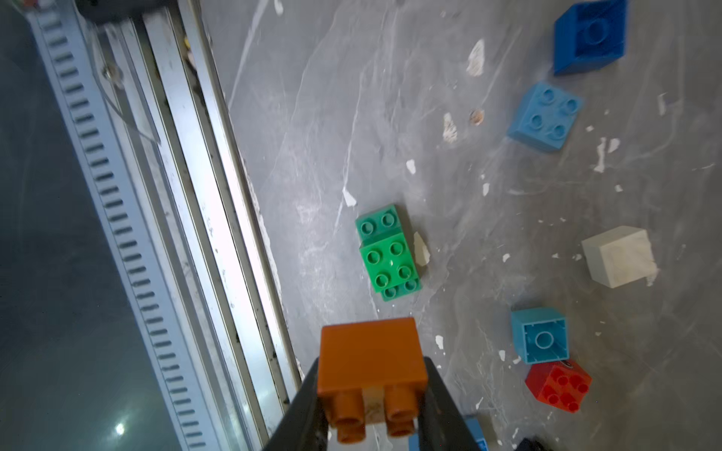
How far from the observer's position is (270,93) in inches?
7.83

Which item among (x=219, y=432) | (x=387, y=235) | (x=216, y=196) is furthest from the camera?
(x=219, y=432)

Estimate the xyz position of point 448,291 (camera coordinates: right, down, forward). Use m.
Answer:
(0.066, 0.050, 0.212)

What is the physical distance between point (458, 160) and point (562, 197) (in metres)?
0.08

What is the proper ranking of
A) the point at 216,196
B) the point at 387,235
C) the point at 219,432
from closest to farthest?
the point at 387,235 → the point at 216,196 → the point at 219,432

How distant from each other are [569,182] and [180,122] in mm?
309

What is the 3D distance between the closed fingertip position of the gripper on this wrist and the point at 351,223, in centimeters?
12.6

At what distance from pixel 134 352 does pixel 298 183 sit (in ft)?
0.71

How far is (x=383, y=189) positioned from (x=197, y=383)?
0.778 feet

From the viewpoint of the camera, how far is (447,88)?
0.625ft

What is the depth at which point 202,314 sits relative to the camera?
0.22m

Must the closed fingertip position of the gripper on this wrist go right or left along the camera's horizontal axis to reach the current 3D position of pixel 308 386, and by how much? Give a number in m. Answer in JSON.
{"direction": "left", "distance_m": 0.019}

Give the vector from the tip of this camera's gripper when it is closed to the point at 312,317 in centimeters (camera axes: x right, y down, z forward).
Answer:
(-5.0, 2.4, 12.8)

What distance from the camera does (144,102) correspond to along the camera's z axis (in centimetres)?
20.2

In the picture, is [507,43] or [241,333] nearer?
[507,43]

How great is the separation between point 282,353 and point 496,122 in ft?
0.82

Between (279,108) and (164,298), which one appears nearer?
(279,108)

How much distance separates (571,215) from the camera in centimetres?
19.8

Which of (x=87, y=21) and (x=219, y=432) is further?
(x=219, y=432)

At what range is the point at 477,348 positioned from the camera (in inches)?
8.58

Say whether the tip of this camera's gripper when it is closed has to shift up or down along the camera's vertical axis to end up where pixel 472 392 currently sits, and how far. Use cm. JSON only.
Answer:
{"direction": "down", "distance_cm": 8.6}

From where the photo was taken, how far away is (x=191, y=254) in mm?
218

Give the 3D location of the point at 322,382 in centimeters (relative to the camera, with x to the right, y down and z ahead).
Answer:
(-1.3, 4.1, 7.2)

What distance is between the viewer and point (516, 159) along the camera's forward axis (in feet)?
0.64

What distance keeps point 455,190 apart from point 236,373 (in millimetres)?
245

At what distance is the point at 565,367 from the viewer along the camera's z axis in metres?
0.20

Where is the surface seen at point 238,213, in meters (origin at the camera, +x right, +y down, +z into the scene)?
(-0.109, -0.010, 0.212)
